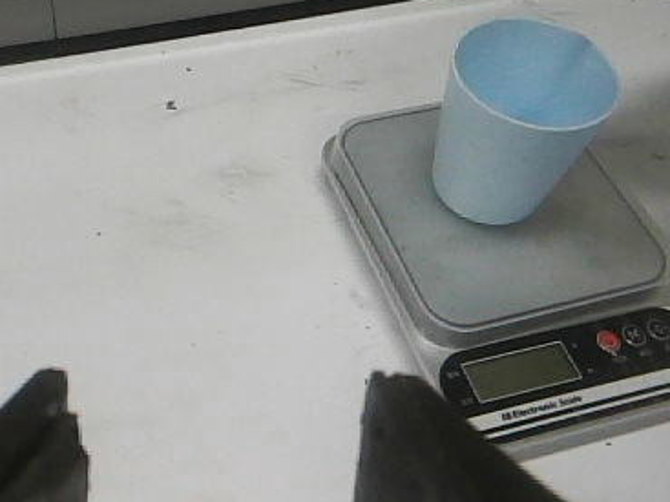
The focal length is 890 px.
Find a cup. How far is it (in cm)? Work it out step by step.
Location: (530, 95)
Edge pixels: (504, 224), (546, 22)
Size in the image = √((546 - 504)² + (224 - 22)²) = 206 px
True size ≈ 9.9 cm
Depth = focal length · true size / size in the image = 890 · 9.9 / 206 = 42.8 cm
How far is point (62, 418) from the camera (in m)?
0.108
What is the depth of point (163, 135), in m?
0.535
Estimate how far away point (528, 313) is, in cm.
42.9
